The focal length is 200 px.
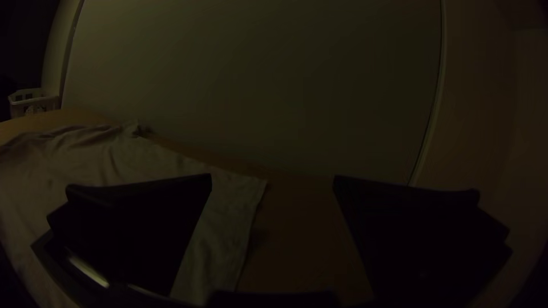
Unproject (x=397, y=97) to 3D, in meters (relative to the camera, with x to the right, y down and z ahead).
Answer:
(0.408, -0.109, 0.547)

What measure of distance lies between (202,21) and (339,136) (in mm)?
566

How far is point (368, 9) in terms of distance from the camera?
0.490 meters

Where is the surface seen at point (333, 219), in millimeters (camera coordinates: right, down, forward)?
(122, 181, 352)

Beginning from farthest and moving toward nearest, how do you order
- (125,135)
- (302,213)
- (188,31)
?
1. (188,31)
2. (125,135)
3. (302,213)

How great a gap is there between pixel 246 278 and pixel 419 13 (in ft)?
2.902

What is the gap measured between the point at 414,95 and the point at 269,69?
0.504 meters

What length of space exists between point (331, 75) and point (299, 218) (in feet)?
1.327

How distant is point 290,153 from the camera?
60.2 cm

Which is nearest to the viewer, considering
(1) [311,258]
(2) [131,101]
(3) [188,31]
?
(1) [311,258]

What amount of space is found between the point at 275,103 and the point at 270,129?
7.9 centimetres

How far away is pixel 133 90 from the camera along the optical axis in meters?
0.593

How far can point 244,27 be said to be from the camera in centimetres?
52.6

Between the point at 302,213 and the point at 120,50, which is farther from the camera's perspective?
the point at 120,50

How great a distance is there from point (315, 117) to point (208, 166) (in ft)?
1.100

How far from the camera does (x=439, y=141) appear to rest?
54.4 cm

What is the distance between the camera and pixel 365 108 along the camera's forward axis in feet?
1.842

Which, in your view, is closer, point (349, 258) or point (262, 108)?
point (349, 258)

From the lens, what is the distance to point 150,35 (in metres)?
0.541

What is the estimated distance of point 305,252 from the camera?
250 mm

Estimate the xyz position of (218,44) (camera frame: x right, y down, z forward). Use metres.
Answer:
(-0.166, -0.261, 0.542)

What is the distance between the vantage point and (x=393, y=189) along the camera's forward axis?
0.063 meters

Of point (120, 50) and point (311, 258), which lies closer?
point (311, 258)
